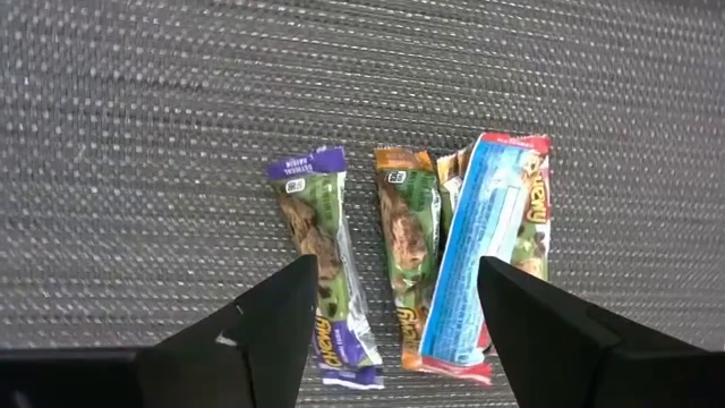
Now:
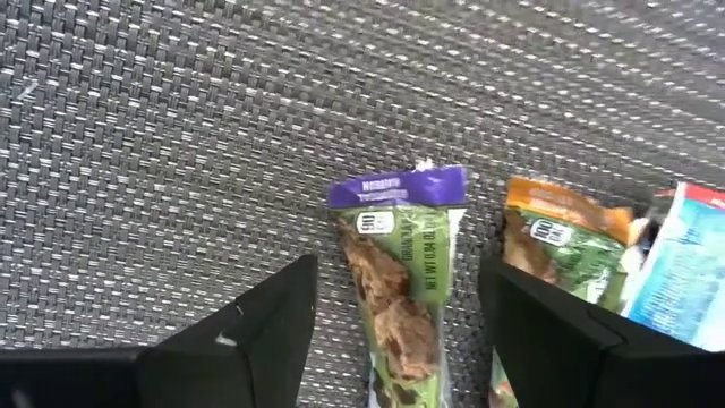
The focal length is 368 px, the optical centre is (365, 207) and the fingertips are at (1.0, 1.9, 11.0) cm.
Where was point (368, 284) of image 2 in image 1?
[294, 222]
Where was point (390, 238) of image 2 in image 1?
[304, 193]
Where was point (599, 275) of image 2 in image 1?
[431, 197]
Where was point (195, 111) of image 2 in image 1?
[174, 146]
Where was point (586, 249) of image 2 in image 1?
[414, 181]
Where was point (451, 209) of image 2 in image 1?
[338, 172]
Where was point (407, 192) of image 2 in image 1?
[312, 166]
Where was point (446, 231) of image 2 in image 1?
[335, 185]
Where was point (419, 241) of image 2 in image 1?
[320, 192]
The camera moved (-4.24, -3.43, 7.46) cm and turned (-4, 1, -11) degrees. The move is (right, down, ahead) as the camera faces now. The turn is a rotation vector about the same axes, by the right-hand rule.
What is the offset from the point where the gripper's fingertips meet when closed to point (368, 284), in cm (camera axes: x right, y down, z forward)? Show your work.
In image 1: (294, 222)
Lens distortion: small
With the camera's turn undone = (294, 222) rotated by (4, -1, 11) degrees = (288, 182)
Disparity in y = 182 − 284 = -102 px
Pixels from centre = 182 − 207 = -25 px
Depth = (focal length × move down − pixels from centre × move ahead) ÷ disparity = (368 × (-3.43) − (-25) × 7.46) ÷ (-102) = (-1262.24 − (-186.5)) ÷ (-102) = -1075.74 ÷ (-102) = 10.5 cm
Right of the camera = (x − centre x) × depth ÷ focal length = (368 − 365) × 10.5 ÷ 368 = 0.1 cm
Down from the camera = (y − centre y) × depth ÷ focal length = (284 − 207) × 10.5 ÷ 368 = 2.2 cm
From the fingertips = (right, down, depth) − fingertips = (0.1, 2.2, 10.5) − (1.0, 1.9, 11.0) = (-0.9, 0.3, -0.5) cm
Between the fingers? yes
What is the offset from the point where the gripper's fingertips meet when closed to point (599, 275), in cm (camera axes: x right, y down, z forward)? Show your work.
In image 1: (431, 197)
Lens distortion: small
With the camera's turn undone = (431, 197) rotated by (4, -1, 11) degrees = (428, 184)
Disparity in x = 428 − 599 = -171 px
Pixels from centre = 428 − 365 = 63 px
Depth = (focal length × move right − pixels from centre × move ahead) ÷ disparity = (368 × (-4.24) − 63 × 7.46) ÷ (-171) = (-1560.32 − 469.98) ÷ (-171) = -2030.3 ÷ (-171) = 11.9 cm
Right of the camera = (x − centre x) × depth ÷ focal length = (599 − 365) × 11.9 ÷ 368 = 7.6 cm
Down from the camera = (y − centre y) × depth ÷ focal length = (275 − 207) × 11.9 ÷ 368 = 2.2 cm
From the fingertips = (right, down, depth) − fingertips = (7.6, 2.2, 11.9) − (1.0, 1.9, 11.0) = (6.6, 0.3, 0.9) cm
Between the fingers? no
